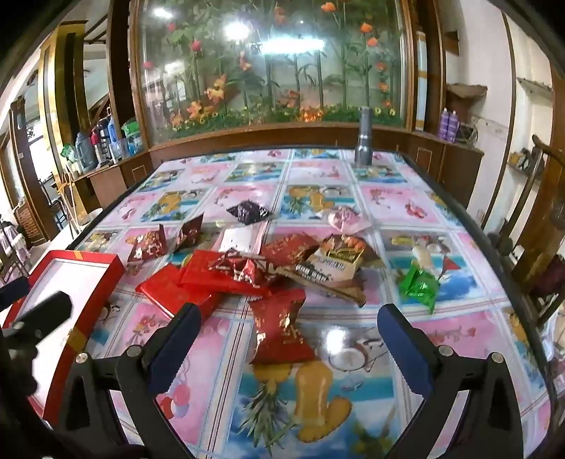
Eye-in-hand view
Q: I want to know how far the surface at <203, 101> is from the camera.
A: 1076 millimetres
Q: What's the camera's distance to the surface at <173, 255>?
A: 270 millimetres
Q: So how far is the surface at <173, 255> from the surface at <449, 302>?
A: 350 millimetres
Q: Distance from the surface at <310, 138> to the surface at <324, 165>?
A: 831 millimetres
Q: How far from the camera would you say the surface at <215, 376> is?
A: 148 millimetres
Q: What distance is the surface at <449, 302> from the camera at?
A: 183 millimetres
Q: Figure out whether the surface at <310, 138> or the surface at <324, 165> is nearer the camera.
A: The surface at <324, 165>
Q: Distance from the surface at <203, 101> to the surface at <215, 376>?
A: 1444 millimetres
